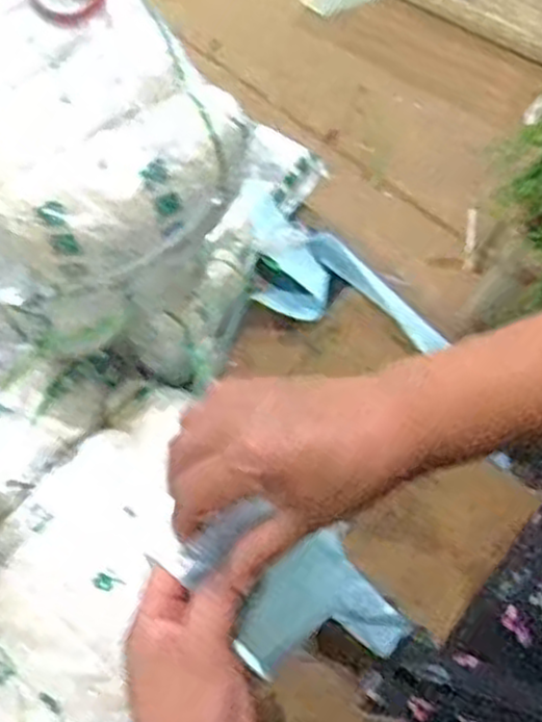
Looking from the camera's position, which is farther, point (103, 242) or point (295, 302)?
point (295, 302)

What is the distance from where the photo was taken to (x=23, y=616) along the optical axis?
88.1cm

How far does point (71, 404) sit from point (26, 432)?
69 millimetres

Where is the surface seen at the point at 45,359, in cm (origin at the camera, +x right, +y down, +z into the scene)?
(-30.7, -0.2, 104.7)

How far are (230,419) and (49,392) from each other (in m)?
0.696

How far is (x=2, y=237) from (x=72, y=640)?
18.10 inches

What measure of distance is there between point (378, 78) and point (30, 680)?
1.463 meters

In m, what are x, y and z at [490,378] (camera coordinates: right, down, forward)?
(0.102, 0.008, 0.383)

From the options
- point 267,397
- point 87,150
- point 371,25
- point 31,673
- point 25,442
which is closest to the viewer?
point 267,397

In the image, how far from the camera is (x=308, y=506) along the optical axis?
373 mm

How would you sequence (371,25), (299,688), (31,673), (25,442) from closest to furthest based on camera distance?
(31,673) < (25,442) < (299,688) < (371,25)

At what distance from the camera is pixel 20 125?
0.768 m

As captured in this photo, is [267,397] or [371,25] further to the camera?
[371,25]

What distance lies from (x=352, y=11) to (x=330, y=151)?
39.8 cm

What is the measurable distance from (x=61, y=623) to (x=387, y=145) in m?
1.177

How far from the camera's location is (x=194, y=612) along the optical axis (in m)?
0.386

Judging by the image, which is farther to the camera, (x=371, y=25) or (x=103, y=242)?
(x=371, y=25)

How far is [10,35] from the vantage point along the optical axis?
78.1cm

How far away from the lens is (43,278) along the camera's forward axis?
82.0 cm

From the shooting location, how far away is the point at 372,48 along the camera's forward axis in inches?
71.40

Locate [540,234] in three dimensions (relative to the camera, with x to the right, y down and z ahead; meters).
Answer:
(0.359, -0.170, 1.112)

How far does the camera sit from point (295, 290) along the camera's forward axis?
1.276 m

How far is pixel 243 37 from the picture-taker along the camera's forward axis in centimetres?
181.5
